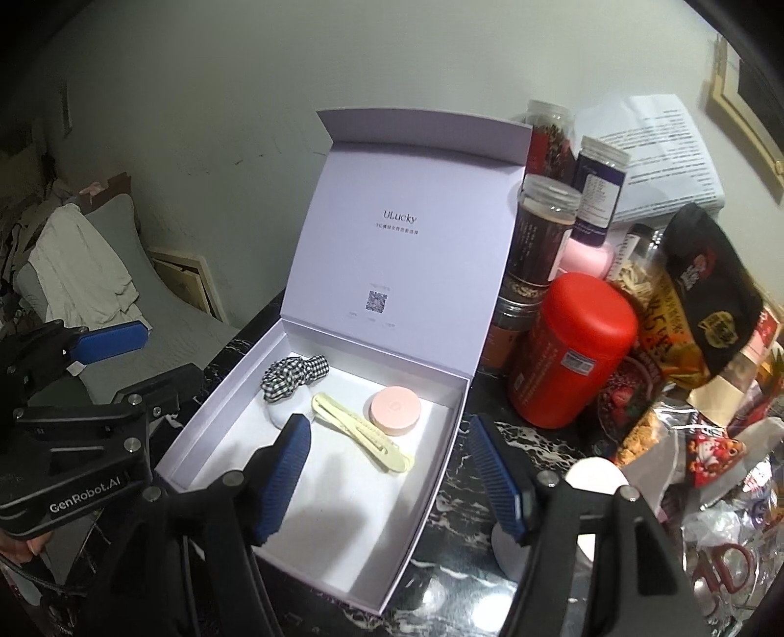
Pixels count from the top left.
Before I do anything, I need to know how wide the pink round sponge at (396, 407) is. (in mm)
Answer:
Maybe 50 millimetres.
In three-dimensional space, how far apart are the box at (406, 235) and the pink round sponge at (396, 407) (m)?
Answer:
Just about 0.171 metres.
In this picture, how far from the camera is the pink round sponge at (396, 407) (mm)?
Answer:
Roughly 293 millimetres.
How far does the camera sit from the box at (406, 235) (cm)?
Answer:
28.5 centimetres, roughly.
